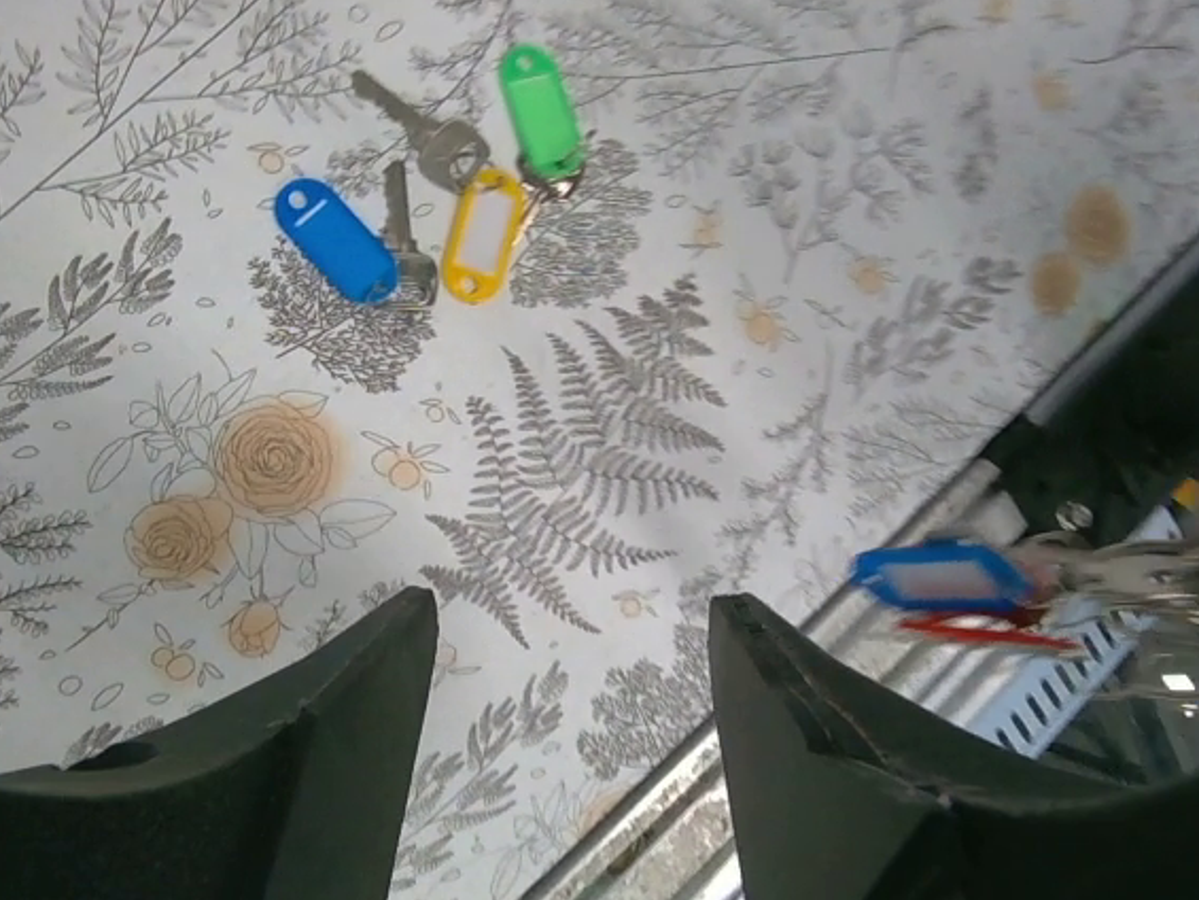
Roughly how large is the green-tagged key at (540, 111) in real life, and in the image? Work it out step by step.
Physical span ≈ 5.0 cm
Edges: (518, 45), (562, 176)
Apparent span = √((562 - 518)² + (176 - 45)²) = 138 px
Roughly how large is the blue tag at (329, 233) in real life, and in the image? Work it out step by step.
Physical span ≈ 4.9 cm
Edges: (285, 186), (388, 295)
Apparent span = √((388 - 285)² + (295 - 186)²) = 150 px
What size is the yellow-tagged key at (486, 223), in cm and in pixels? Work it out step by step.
Physical span ≈ 4.9 cm
Edges: (465, 302), (501, 171)
Apparent span = √((501 - 465)² + (302 - 171)²) = 136 px
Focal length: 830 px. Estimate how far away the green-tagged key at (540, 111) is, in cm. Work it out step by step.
Depth = focal length × physical span / apparent span = 830 × 5.0 / 138 = 30.1 cm
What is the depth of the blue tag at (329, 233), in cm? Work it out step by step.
Depth = focal length × physical span / apparent span = 830 × 4.9 / 150 = 27.1 cm
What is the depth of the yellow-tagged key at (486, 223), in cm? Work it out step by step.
Depth = focal length × physical span / apparent span = 830 × 4.9 / 136 = 29.9 cm
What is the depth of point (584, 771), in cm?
31.6
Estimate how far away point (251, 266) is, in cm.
27.5
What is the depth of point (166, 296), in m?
0.27
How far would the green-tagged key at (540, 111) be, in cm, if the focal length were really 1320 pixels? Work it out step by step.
Depth = focal length × physical span / apparent span = 1320 × 5.0 / 138 = 47.8 cm
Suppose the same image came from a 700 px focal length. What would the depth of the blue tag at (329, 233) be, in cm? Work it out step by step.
Depth = focal length × physical span / apparent span = 700 × 4.9 / 150 = 22.9 cm
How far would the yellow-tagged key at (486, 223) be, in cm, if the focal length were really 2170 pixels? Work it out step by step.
Depth = focal length × physical span / apparent span = 2170 × 4.9 / 136 = 78.2 cm
